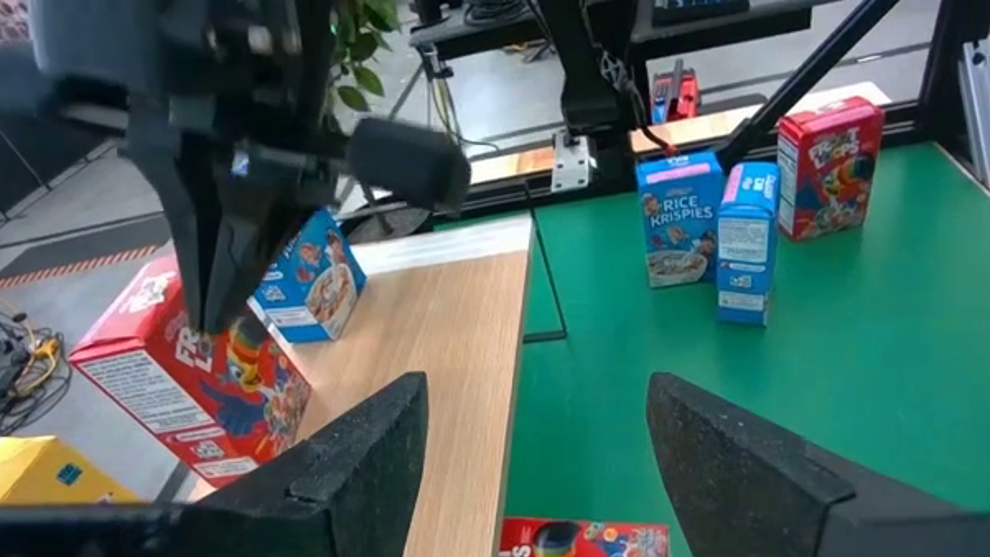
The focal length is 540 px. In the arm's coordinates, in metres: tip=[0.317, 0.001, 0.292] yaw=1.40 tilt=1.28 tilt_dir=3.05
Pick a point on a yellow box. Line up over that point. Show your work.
Yellow box: pixel (18, 470)
Spot straight below the gripper: below the image
Gap right in the image ~ -0.193 m
Gap up in the image ~ 0.037 m
Image right, in the arm's axes = (cos(yaw), sin(yaw)) = (cos(1.40), sin(1.40)) = (0.170, 0.985)
Image up, in the arm's axes = (-sin(yaw), cos(yaw)) = (-0.985, 0.170)
Move = gap right * image right + gap up * image up = -0.193 * (0.170, 0.985) + 0.037 * (-0.985, 0.170) = (-0.069, -0.184) m
Goal = tip + move = (0.317, 0.001) + (-0.069, -0.184) = (0.248, -0.183) m
Length of the move = sqrt((-0.069)**2 + (-0.184)**2) = 0.197 m
Already lined up (within 0.02 m)? 0.197 >= 0.02, so no
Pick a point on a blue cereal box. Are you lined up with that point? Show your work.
Blue cereal box: pixel (681, 180)
Spot straight below the gripper: below the image
Gap right in the image ~ 0.120 m
Gap up in the image ~ 0.364 m
Image right, in the arm's axes = (cos(yaw), sin(yaw)) = (cos(1.40), sin(1.40)) = (0.170, 0.985)
Image up, in the arm's axes = (-sin(yaw), cos(yaw)) = (-0.985, 0.170)
Move = gap right * image right + gap up * image up = 0.120 * (0.170, 0.985) + 0.364 * (-0.985, 0.170) = (-0.338, 0.180) m
Goal = tip + move = (0.317, 0.001) + (-0.338, 0.180) = (-0.021, 0.181) m
Length of the move = sqrt((-0.338)**2 + 0.180**2) = 0.383 m
Lined up (within 0.02 m)? 0.383 >= 0.02, so no
